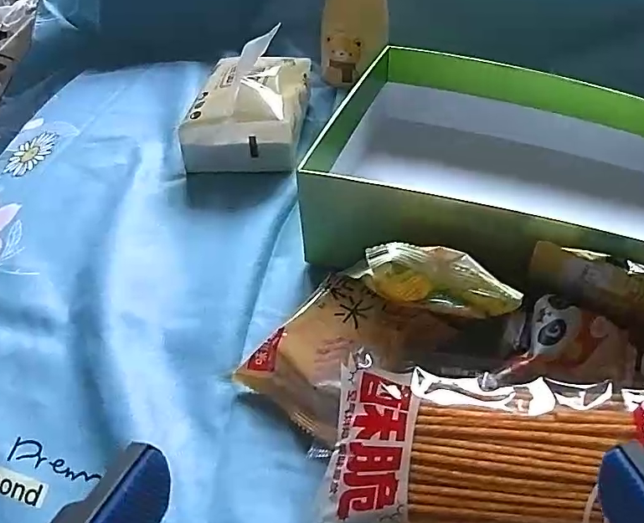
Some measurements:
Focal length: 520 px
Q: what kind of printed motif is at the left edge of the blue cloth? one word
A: flower
Q: Are the camera and the blue flowered cloth near x=121, y=291 less than 400 mm apart? Write 1 for yes and 0 for no.
A: 1
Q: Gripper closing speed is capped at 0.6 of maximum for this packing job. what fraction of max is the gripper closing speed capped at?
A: It's capped at 0.6 of maximum.
Q: does the camera sit more than 300 mm from point x=476, y=484
Write 1 for yes and 0 for no.
A: 0
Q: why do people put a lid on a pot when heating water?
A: A lid keeps heat in, so the water boils sooner.
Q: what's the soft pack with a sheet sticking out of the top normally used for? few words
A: wiping hands or face
Q: Could you check which is nearer to the camera, the yellow bottle near x=355, y=15 or the green box near x=522, y=174?
A: Should be the green box.
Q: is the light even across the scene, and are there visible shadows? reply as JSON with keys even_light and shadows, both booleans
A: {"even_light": false, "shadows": true}
